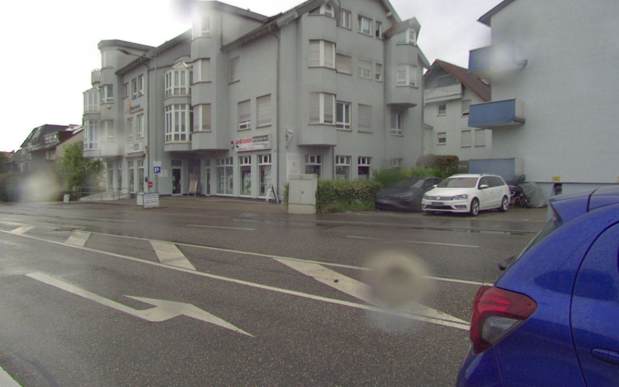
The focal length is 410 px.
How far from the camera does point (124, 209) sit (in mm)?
22193

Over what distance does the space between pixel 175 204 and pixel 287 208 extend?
806 centimetres

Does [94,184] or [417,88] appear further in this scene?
[94,184]

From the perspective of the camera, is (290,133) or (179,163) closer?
(290,133)

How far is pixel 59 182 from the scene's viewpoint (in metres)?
45.2

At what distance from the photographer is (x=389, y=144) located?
1103 inches

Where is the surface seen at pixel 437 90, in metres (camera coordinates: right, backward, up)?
(12.20, -40.05, 9.63)

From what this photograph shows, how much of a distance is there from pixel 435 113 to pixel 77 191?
1413 inches

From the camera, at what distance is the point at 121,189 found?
31722 millimetres

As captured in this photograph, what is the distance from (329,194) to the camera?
17.0 metres

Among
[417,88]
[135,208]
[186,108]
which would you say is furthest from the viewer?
[417,88]

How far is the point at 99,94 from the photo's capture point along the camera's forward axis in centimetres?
3219

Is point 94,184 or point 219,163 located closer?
point 219,163

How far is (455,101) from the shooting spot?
3957 centimetres

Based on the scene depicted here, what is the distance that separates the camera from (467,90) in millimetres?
38712

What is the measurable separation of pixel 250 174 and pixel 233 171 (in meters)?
5.81

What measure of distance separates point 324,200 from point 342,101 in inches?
393

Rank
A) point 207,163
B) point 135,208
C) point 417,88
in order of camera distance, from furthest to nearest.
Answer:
point 417,88
point 207,163
point 135,208

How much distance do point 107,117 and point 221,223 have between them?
22103 mm

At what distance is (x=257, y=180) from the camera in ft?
76.9

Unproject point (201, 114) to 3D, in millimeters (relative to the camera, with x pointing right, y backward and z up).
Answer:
(-6792, -24860, 4794)

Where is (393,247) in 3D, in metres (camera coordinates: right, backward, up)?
(1.71, -8.70, -1.08)

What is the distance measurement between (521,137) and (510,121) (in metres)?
1.34
